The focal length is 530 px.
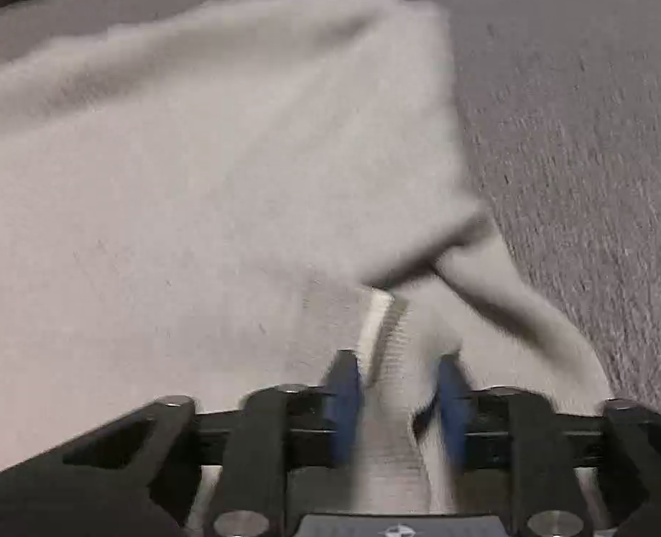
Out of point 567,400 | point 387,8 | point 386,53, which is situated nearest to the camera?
point 567,400

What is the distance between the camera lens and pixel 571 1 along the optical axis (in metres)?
0.38

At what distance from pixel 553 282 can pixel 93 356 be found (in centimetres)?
18.0

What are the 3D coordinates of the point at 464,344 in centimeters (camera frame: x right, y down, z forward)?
(4.4, 2.6, 17.4)

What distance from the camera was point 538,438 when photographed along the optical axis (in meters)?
0.08

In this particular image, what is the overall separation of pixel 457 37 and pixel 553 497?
0.34 meters

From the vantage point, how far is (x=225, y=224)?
225mm

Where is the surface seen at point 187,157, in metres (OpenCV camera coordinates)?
(-0.074, -0.055, 0.261)

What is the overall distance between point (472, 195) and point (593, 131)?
0.332 feet

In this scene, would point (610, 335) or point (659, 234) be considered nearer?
point (610, 335)

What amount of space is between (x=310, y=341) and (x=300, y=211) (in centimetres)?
7.4

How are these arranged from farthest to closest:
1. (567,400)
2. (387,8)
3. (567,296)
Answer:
(387,8) → (567,296) → (567,400)

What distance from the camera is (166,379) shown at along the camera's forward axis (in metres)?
0.18

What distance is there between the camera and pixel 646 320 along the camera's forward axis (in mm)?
173

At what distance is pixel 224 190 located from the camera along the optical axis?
24.2cm

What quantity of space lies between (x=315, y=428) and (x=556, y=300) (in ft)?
0.41

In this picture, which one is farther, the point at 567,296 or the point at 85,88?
the point at 85,88

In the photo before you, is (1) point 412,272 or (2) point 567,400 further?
(1) point 412,272

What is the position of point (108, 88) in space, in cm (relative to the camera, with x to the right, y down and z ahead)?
(-14.2, -10.9, 30.2)

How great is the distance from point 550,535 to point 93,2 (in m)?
0.60

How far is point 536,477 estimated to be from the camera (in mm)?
67

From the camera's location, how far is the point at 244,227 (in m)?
0.22

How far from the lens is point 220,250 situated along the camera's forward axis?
216 mm
